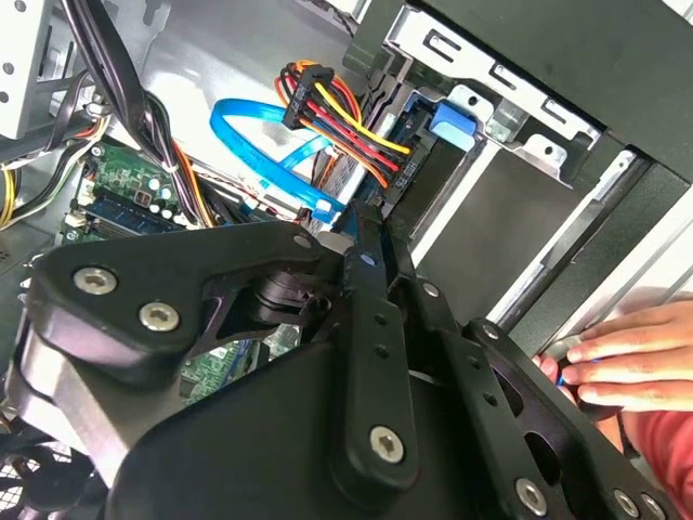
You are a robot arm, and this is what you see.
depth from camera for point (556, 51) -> About 13.3 centimeters.
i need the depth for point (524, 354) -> About 11.4 centimeters.
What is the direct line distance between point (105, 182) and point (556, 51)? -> About 29.4 centimeters.
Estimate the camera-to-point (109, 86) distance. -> About 20.3 centimeters.
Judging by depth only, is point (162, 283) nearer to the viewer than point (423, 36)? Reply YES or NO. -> YES.
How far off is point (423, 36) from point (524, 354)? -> About 10.0 centimeters.
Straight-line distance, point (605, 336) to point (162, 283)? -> About 39.3 centimeters.
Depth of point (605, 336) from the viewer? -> About 36.6 centimeters.
